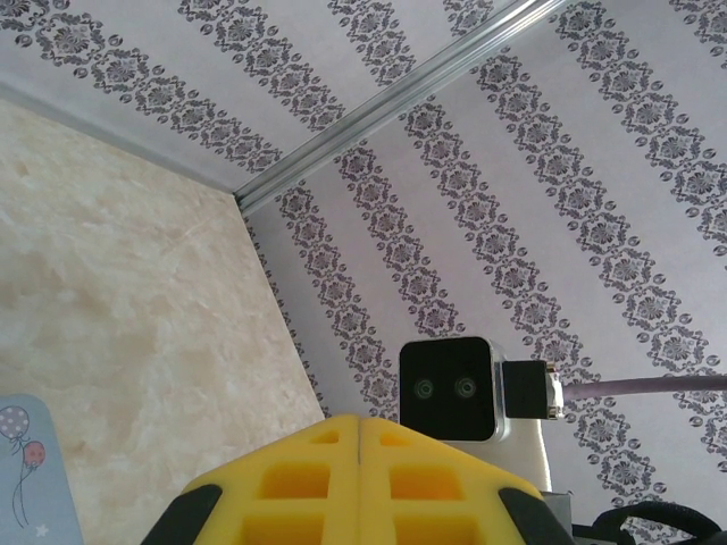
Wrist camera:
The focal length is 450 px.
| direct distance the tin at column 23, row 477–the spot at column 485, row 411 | 22.5 cm. |
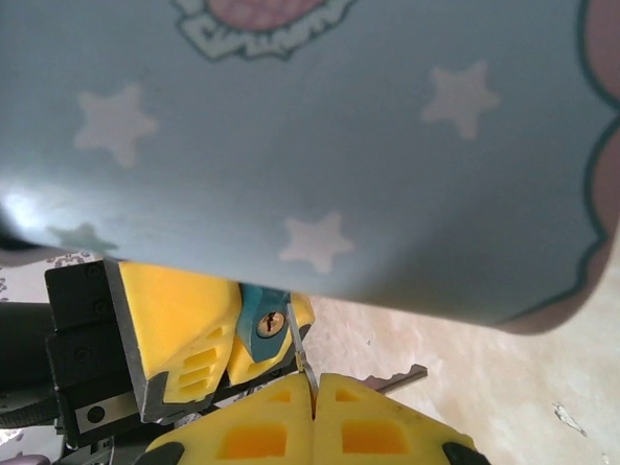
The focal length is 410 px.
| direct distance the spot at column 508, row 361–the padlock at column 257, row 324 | 10.4 cm. |
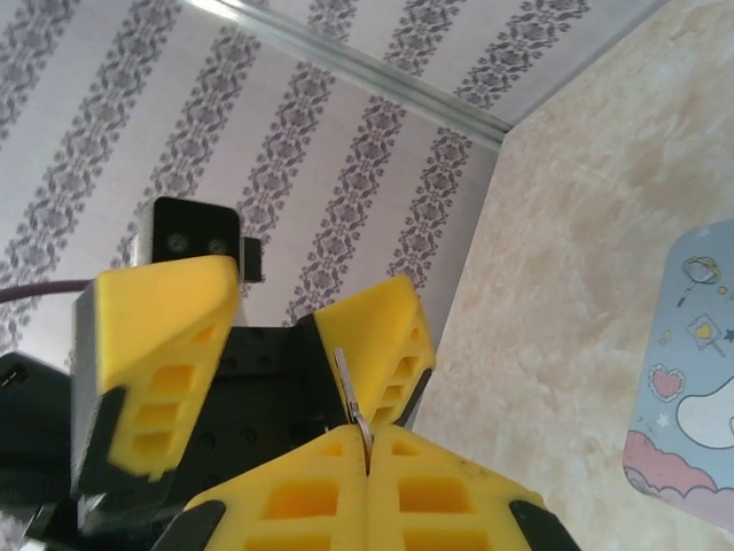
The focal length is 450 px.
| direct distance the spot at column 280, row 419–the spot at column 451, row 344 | 50.0 cm. |
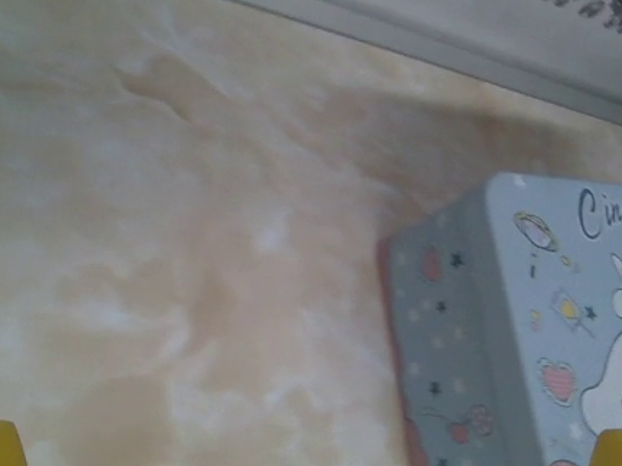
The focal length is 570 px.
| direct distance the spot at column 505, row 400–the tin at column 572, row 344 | 3.3 cm. |
